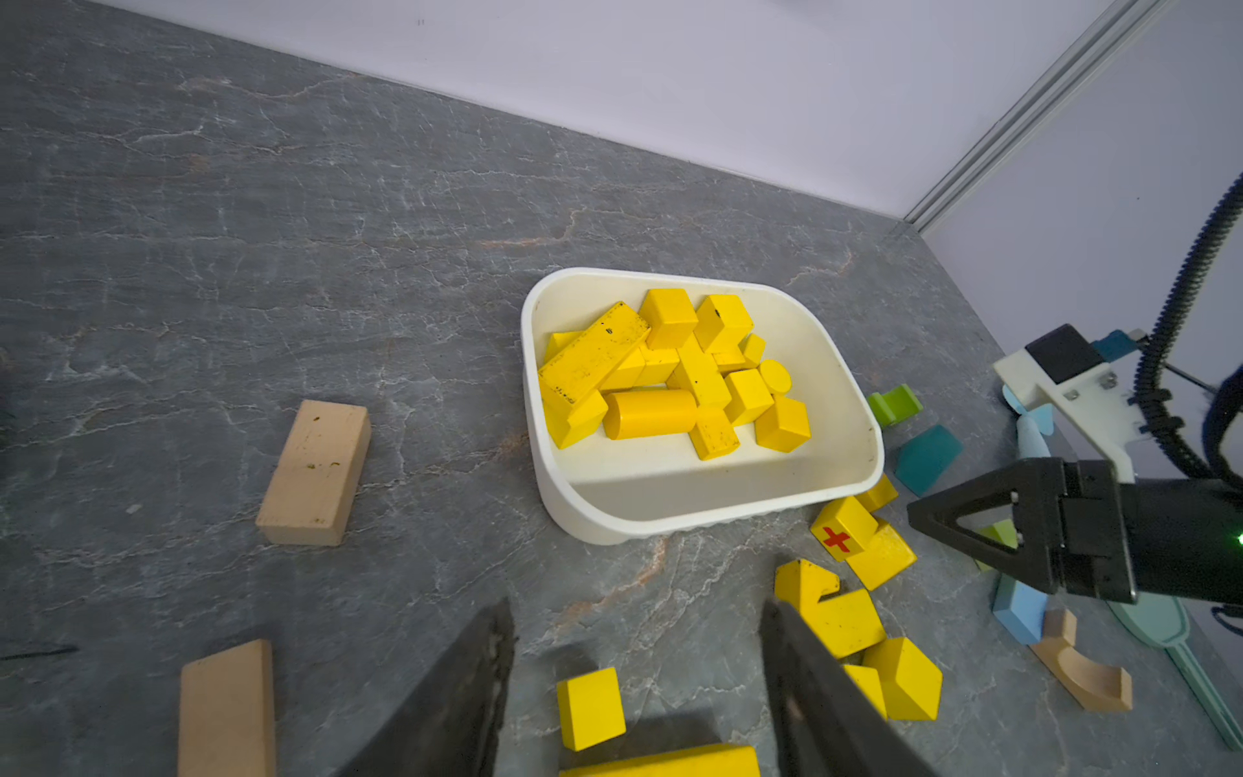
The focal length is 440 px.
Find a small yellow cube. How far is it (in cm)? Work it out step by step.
Pixel: (590, 707)
Edges: (560, 715), (621, 704)
Apparent size = √((621 - 560)² + (715 - 704)²) = 62 px
Actual size ≈ 2.9 cm
Depth = focal length · actual size / apparent size = 440 · 2.9 / 62 = 20.6 cm
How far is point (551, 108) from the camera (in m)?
0.49
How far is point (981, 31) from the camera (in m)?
0.55
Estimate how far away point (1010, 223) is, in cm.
65.4
